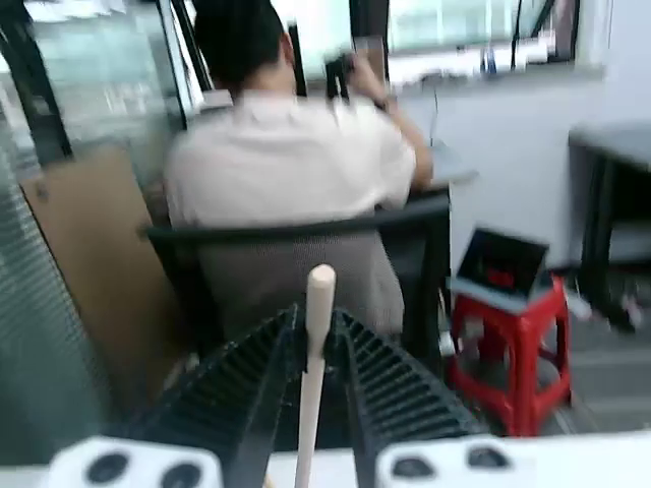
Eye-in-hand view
What is the distance between the camera and the spot at (460, 27), in m? Use a full sentence.

Measured from the camera, the spot at (460, 27) is 1.81 m away.

depth of the spot at (616, 25)
Use m. Use a full sentence.

The distance between the lens and the spot at (616, 25) is 1.73 m.

Under 3 m from the camera, the spot at (594, 380)? True or false?

true

Seen from the camera, which is farther off, the spot at (123, 225) or the spot at (296, 146)? Use a full sentence.

Of the spot at (123, 225) and the spot at (296, 146), the one with the larger depth is the spot at (123, 225).

If I'm looking through this camera, how far away is the spot at (19, 256), in m? Use a full sentence.

The distance from the camera to the spot at (19, 256) is 0.91 m.

How far does the camera sit from the spot at (617, 368), in m? Use a full sentence.

From the lens, the spot at (617, 368) is about 1.48 m away.

how far apart the spot at (617, 368) and the spot at (296, 146)
Use m. Use a full sentence.

The Euclidean distance from the spot at (617, 368) to the spot at (296, 146) measures 1.34 m.

